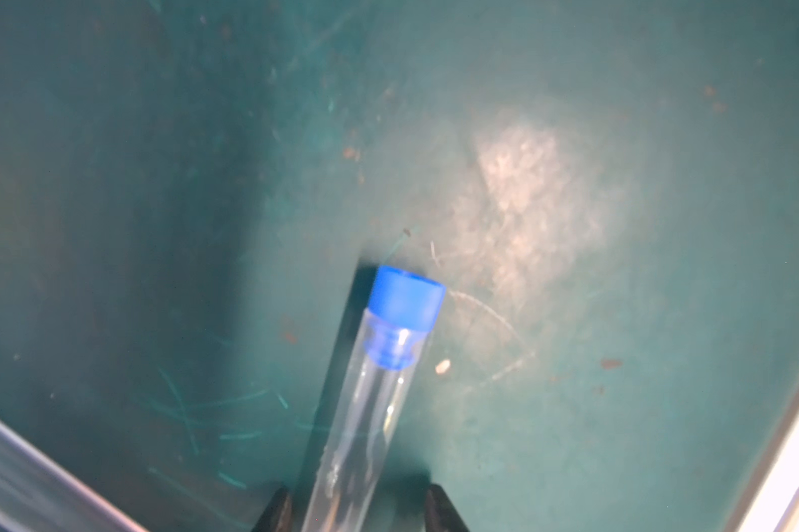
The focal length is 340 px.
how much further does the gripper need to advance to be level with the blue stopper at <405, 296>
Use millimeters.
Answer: Approx. 7 mm
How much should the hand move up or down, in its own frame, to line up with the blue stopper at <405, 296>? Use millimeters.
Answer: Up: 52 mm
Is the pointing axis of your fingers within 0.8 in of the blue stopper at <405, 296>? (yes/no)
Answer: No
